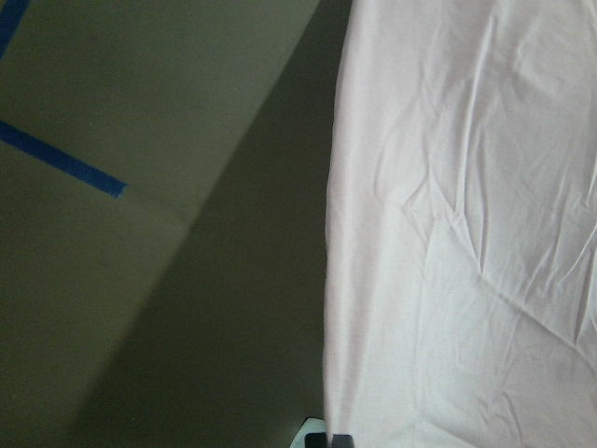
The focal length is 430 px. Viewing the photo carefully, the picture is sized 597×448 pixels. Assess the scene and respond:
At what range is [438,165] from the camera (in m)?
0.292

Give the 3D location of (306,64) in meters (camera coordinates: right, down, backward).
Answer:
(0.005, -0.100, -0.269)

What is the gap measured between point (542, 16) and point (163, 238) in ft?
0.960

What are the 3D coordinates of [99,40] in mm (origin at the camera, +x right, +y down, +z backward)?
(-112, -105, -243)

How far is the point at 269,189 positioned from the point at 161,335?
0.115 meters

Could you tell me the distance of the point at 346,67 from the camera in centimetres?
27.1

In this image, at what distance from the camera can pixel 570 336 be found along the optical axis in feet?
1.100

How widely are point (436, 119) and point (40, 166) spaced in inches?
9.64

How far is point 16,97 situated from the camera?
0.784 feet

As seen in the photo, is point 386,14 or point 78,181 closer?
point 78,181

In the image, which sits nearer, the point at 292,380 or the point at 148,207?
the point at 148,207

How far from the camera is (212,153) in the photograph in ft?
0.870

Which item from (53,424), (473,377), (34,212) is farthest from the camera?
(473,377)

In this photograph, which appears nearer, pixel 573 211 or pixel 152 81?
pixel 152 81

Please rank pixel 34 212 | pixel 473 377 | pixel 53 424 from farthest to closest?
pixel 473 377, pixel 53 424, pixel 34 212

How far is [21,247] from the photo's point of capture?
0.823ft

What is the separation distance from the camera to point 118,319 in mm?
268

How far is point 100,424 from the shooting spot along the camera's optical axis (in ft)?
0.905

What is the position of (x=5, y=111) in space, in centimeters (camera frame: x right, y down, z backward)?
(-16.3, -6.4, -23.9)

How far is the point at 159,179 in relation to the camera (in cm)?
26.1

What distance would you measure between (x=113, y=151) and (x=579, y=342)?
1.196ft

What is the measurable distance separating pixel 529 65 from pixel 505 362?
0.215 meters

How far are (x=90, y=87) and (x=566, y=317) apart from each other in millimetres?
367
